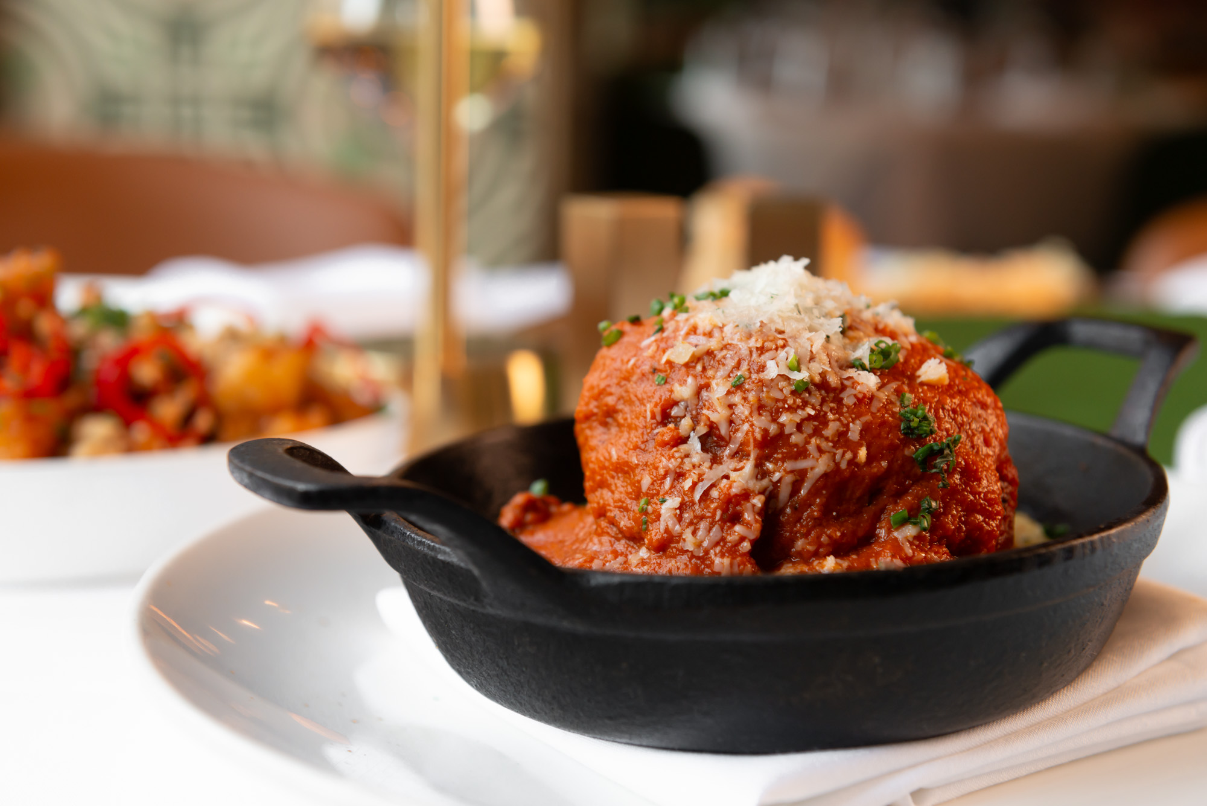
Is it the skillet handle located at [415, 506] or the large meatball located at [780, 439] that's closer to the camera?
The skillet handle.
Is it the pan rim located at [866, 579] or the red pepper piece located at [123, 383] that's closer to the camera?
The pan rim.
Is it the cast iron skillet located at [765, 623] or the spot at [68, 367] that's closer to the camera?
The cast iron skillet located at [765, 623].
